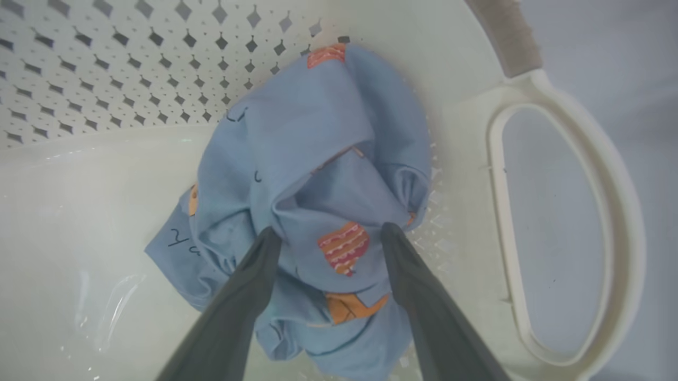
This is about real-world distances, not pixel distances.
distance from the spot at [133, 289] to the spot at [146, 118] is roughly 13 centimeters
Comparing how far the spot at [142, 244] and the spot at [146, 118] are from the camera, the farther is the spot at [142, 244].
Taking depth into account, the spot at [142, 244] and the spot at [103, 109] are 11 centimeters apart.
